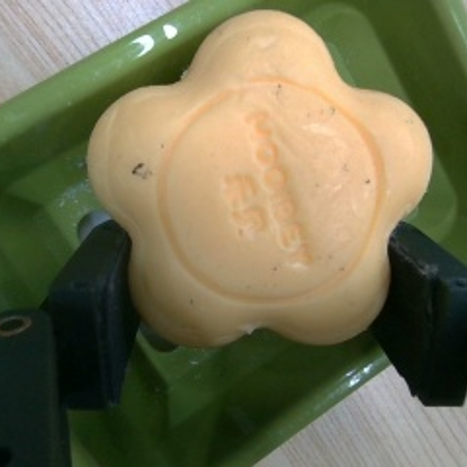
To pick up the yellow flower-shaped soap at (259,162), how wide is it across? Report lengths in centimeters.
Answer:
5.0 centimeters
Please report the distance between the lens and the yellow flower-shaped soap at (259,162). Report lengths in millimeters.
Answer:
58 millimeters
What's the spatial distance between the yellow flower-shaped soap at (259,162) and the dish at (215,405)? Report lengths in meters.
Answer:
0.074 meters
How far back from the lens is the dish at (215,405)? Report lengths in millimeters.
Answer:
108 millimeters
